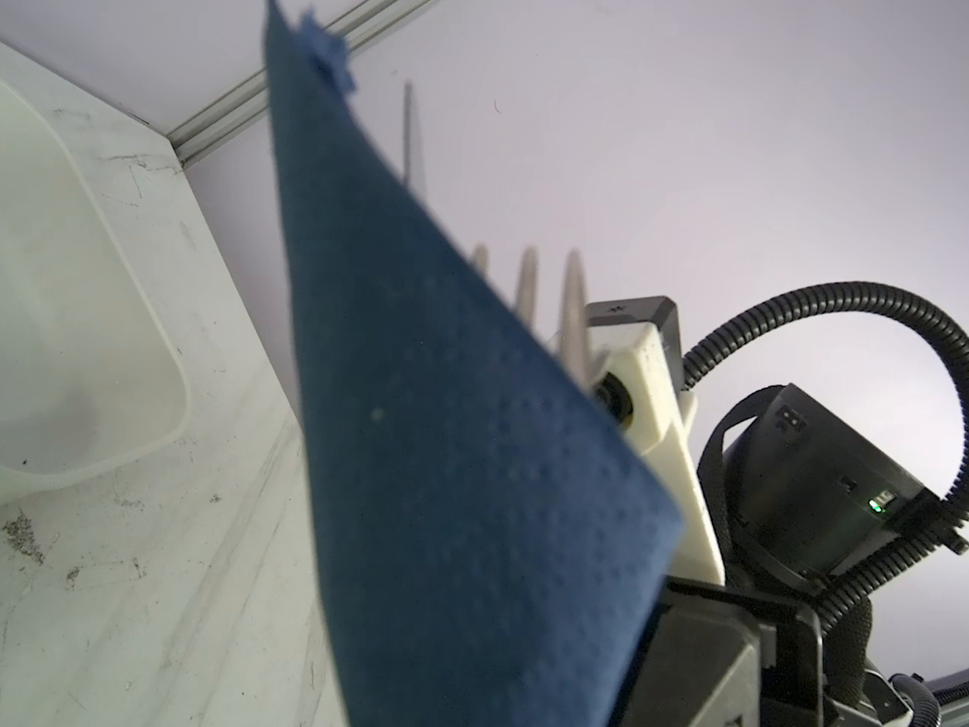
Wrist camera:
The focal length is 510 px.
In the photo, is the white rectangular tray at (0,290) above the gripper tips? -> yes
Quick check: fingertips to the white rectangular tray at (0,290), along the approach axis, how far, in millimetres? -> ~266 mm
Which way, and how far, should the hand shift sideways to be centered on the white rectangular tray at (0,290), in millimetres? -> left 306 mm
